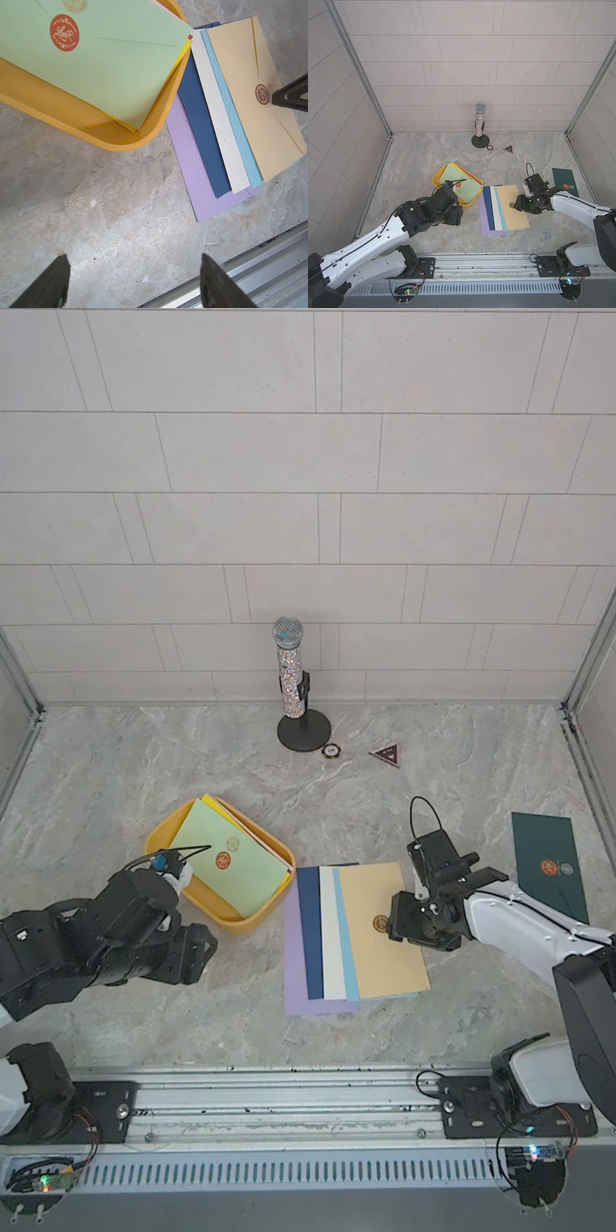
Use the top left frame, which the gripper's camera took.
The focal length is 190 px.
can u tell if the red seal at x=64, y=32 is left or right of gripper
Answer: Left
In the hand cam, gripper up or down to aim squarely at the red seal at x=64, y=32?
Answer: Up
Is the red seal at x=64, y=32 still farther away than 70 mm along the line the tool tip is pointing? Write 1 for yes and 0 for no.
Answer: 1
